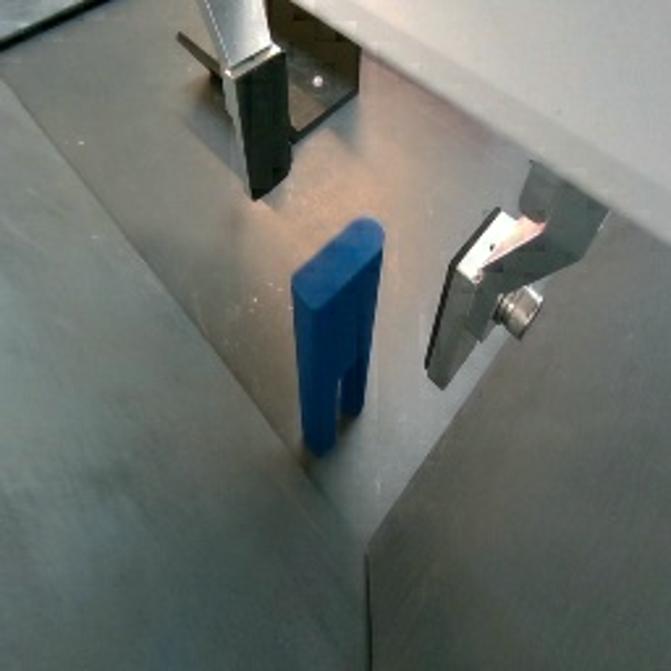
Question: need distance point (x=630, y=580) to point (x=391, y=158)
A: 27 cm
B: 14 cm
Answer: A: 27 cm

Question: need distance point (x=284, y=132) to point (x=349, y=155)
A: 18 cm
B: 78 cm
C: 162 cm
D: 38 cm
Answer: A: 18 cm

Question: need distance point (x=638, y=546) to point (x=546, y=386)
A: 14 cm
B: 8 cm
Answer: B: 8 cm

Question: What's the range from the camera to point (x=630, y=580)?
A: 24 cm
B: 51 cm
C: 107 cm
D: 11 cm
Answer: D: 11 cm

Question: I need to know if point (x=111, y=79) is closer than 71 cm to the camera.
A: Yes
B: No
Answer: A: Yes

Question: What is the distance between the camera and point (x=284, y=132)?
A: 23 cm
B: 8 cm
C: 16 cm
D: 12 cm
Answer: C: 16 cm

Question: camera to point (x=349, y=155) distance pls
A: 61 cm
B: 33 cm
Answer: B: 33 cm

